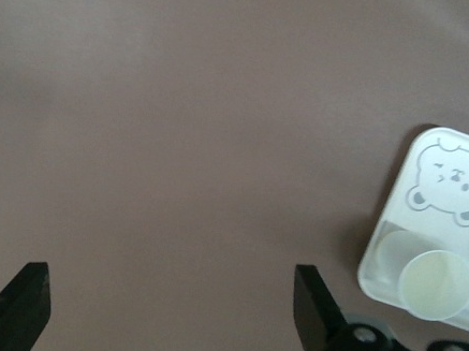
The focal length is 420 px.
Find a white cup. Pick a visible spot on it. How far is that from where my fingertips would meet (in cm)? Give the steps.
Where the fingertips would meet: at (171, 286), depth ≈ 16.4 cm
White cup: at (434, 279), depth ≈ 43.4 cm
Ahead = object depth - fingertip depth = 43.4 - 16.4 = 27.0 cm
Right of the fingertips ≈ 25.9 cm
Down from the fingertips ≈ 9.6 cm
Distance = √(ahead² + right² + down²) = √(27.0² + 25.9² + 9.6²) = 38.6 cm
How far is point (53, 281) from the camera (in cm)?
51.1
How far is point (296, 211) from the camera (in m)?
0.498
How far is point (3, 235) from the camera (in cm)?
50.4
